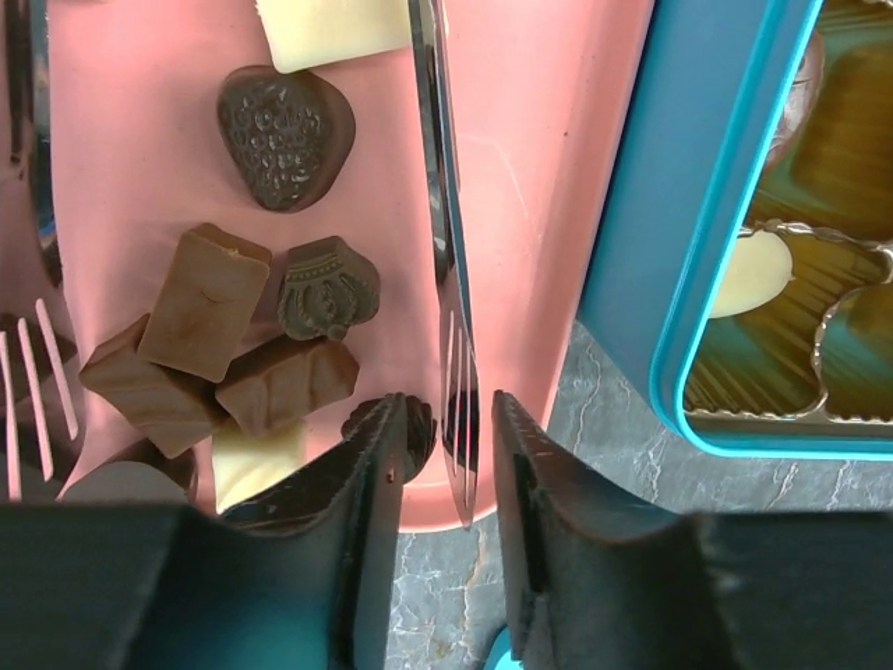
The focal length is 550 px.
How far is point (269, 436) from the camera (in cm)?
15.6
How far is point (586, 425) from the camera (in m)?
0.187
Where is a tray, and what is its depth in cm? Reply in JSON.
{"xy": [544, 70], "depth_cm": 13.1}
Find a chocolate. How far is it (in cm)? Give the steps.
Position in the image: (286, 124)
Opposite edges: (233, 157), (347, 100)
Size in the image = sqrt((347 - 233)^2 + (157 - 100)^2) = 127 px
Physical size ≈ 2.9 cm
Depth = focal length * physical size / size in the image = 550 * 2.9 / 127 = 12.6 cm
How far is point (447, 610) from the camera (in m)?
0.222
